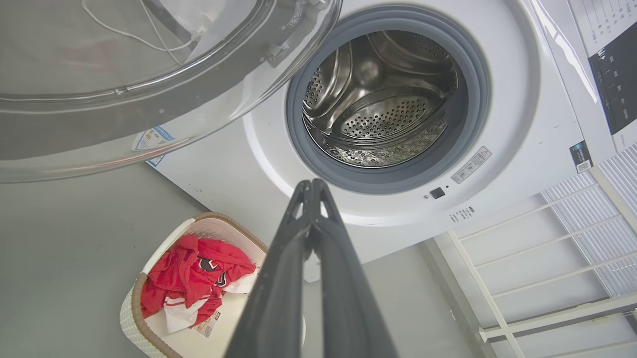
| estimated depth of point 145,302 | 0.40 meters |
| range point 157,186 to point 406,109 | 0.74 meters |
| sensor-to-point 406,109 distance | 0.79 meters |
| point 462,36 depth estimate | 0.35 meters |
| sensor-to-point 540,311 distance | 1.38 meters |
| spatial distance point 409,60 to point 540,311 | 1.71 meters |
